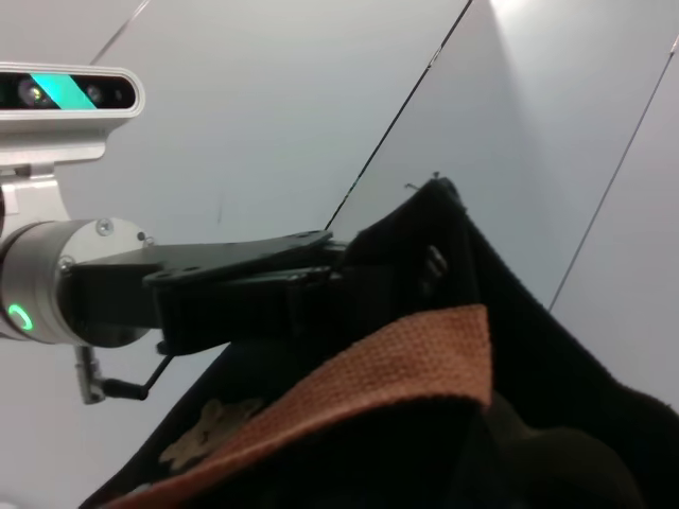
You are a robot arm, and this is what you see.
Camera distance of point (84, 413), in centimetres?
Roughly 75.5 centimetres.

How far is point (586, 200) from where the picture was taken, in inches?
Point (586, 200) sits about 29.3 inches away.

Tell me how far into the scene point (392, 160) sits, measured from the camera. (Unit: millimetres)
Around 938 millimetres.

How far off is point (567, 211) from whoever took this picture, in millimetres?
About 750 millimetres.

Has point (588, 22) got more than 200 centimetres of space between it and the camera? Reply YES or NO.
NO

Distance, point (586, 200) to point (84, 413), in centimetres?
Roughly 63.1 centimetres.

